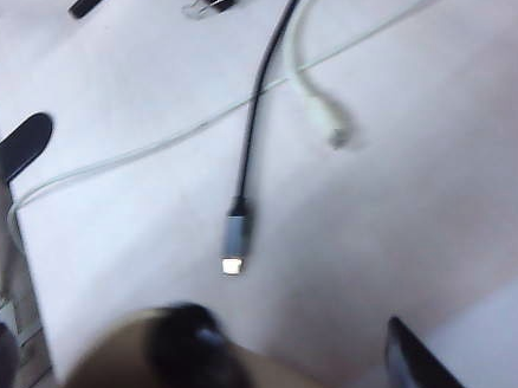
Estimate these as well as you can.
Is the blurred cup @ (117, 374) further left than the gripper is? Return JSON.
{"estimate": true}
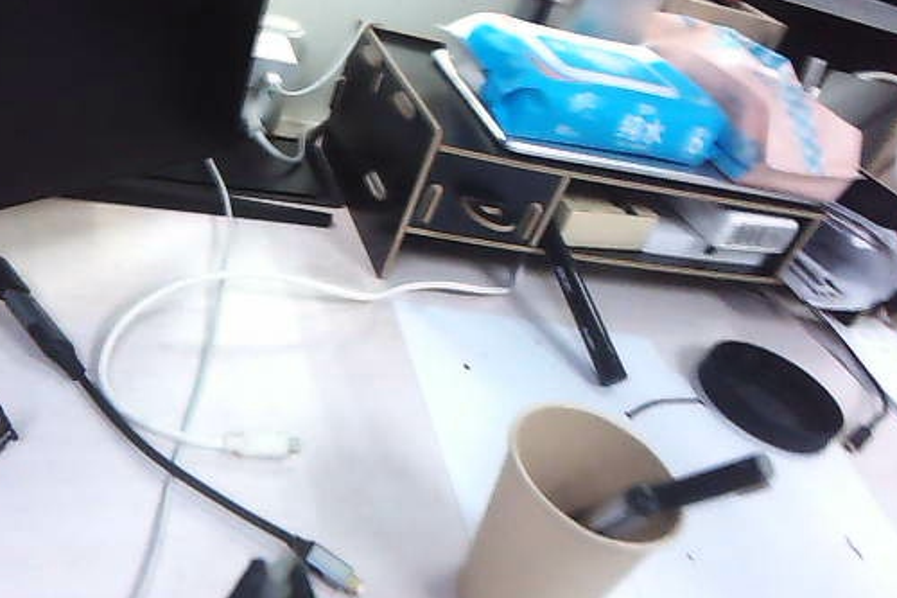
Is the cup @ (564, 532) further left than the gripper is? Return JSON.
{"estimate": false}
